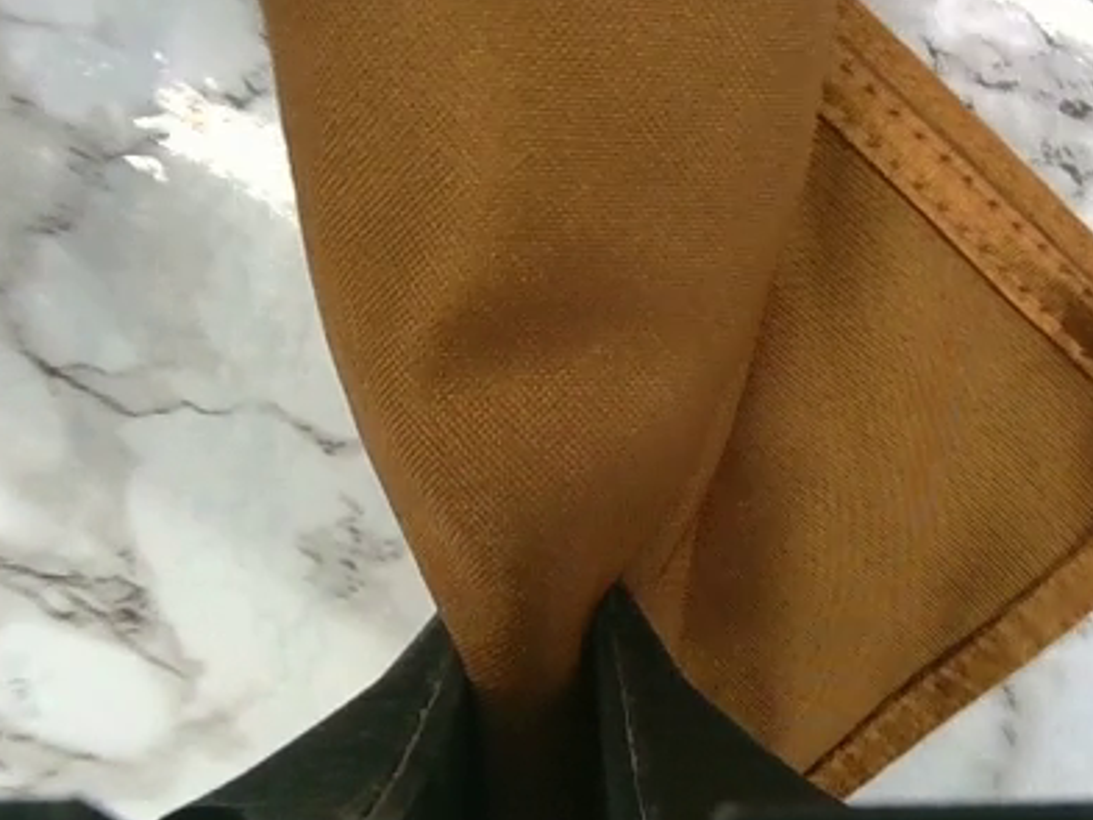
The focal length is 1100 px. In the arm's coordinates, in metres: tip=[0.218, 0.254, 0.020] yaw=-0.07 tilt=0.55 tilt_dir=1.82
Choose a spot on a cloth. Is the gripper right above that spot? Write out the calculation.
Cloth: at (713, 326)
Spot straight below the gripper: (544, 617)
Offset right in the picture ≈ 0.024 m
Offset up in the picture ≈ 0.046 m
Picture right, in the arm's axes = (cos(yaw), sin(yaw)) = (cos(-0.07), sin(-0.07)) = (0.998, -0.070)
Picture up, in the arm's axes = (-sin(yaw), cos(yaw)) = (0.070, 0.998)
Move = offset right * picture right + offset up * picture up = 0.024 * (0.998, -0.070) + 0.046 * (0.070, 0.998) = (0.027, 0.044) m
New position = tip + move = (0.218, 0.254) + (0.027, 0.044) = (0.245, 0.298) m
Distance to move = sqrt(0.027^2 + 0.044^2) = 0.052 m
Lined up (within 0.02 m)? 0.052 >= 0.02, so no
